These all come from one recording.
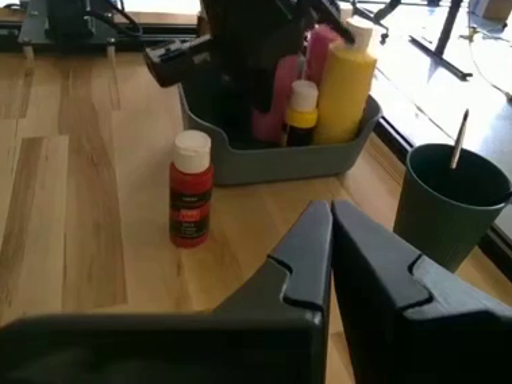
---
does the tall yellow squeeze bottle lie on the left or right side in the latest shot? right
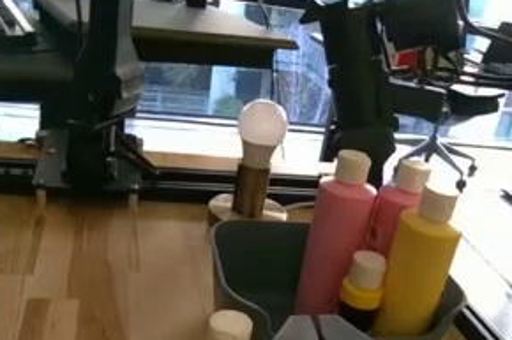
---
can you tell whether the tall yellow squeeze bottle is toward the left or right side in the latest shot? right
